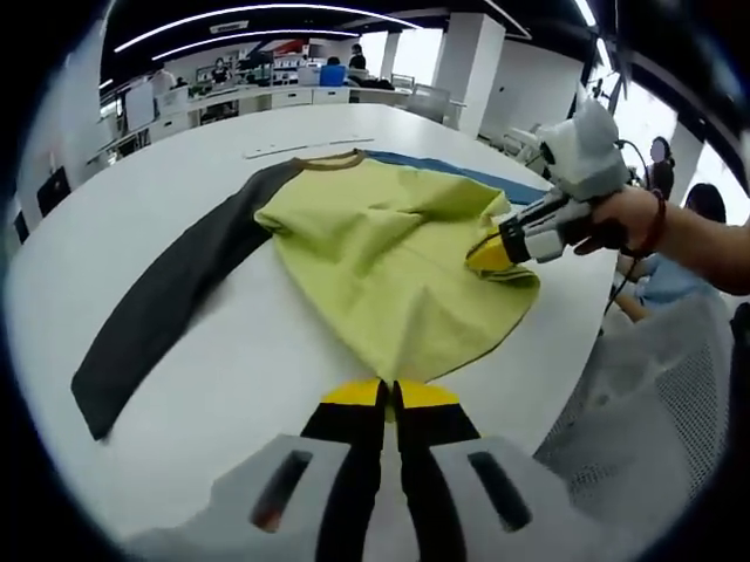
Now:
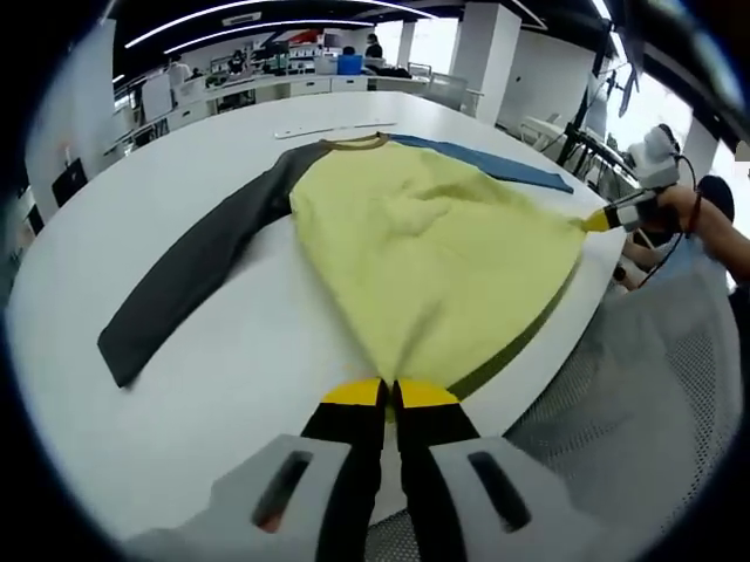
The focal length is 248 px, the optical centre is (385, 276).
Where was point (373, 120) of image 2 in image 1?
[350, 135]
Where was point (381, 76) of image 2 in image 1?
[363, 88]
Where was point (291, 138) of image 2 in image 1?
[262, 157]
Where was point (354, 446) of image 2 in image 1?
on the gripper
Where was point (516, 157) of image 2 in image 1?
[498, 172]
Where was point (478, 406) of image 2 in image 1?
hidden
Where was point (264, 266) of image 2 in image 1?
[223, 312]
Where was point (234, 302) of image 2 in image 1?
[194, 353]
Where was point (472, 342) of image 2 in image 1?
hidden
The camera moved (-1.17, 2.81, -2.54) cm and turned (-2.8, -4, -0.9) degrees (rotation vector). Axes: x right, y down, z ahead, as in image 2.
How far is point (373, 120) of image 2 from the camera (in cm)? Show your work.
In image 1: (350, 135)
Lens distortion: too large to triangulate
Estimated depth ≈ 54.1 cm
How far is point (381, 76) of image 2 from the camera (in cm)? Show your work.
In image 1: (363, 88)
Lens distortion: too large to triangulate
Estimated depth ≈ 200.0 cm
